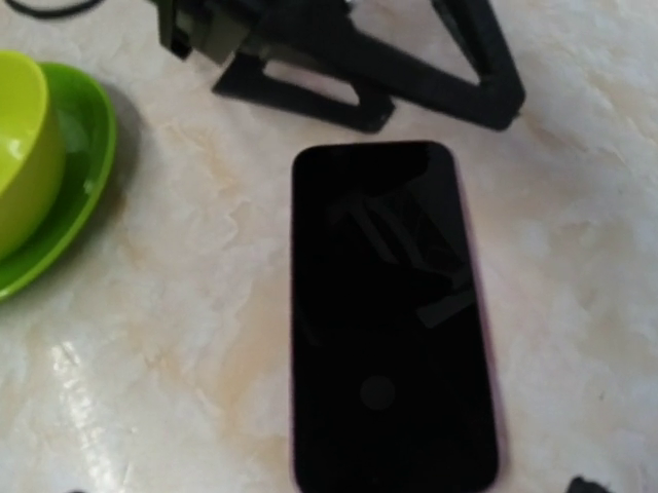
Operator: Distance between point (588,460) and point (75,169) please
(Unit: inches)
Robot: 9.8
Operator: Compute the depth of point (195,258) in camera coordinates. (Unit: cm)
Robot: 21.8
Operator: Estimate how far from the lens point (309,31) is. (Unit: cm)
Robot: 10.7
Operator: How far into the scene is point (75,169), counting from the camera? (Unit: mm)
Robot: 232
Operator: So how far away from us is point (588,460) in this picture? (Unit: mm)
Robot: 168
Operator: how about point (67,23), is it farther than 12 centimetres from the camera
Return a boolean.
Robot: True
